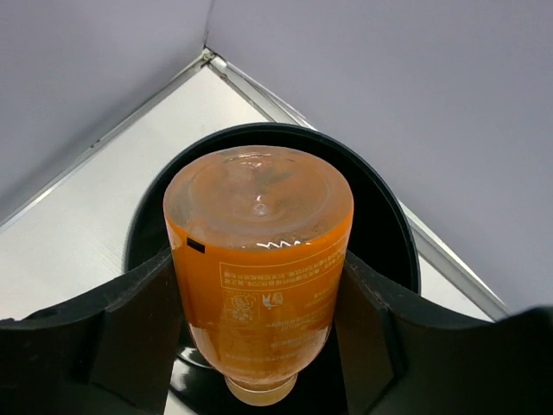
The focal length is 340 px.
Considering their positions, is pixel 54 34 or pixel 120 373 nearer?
pixel 120 373

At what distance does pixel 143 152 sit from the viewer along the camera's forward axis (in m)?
0.49

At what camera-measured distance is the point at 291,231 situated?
3.76 inches

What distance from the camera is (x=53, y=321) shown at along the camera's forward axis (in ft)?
0.21

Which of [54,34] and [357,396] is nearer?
[357,396]

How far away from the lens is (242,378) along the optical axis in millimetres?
122

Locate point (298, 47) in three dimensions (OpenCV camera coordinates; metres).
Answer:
(0.037, -0.237, 0.482)

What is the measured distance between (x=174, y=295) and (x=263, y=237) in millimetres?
51

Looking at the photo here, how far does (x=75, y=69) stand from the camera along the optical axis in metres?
0.38

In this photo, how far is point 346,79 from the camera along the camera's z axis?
1.550 feet

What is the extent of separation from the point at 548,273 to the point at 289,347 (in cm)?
57.0

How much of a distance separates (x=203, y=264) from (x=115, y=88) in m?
0.46

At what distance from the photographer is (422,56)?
383 mm

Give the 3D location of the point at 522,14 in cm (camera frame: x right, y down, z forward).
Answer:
(22.5, -17.9, 30.2)

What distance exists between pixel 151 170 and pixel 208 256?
432 millimetres

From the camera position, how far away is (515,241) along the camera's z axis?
500 millimetres

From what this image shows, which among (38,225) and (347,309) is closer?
(347,309)

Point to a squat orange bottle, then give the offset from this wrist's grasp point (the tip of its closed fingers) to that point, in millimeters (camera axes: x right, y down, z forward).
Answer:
[260, 217], offset (2, -16, -49)
